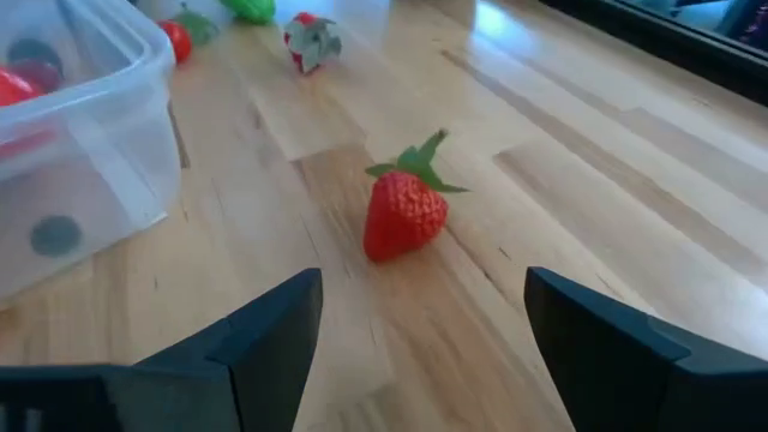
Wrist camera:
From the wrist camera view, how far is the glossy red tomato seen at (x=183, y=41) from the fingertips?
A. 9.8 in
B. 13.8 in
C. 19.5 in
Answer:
A
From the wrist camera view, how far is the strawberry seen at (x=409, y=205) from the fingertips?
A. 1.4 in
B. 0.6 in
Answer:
A
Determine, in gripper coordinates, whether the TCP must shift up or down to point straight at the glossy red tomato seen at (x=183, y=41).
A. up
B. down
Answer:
A
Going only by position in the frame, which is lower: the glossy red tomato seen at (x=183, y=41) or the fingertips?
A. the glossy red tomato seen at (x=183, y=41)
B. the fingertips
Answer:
B
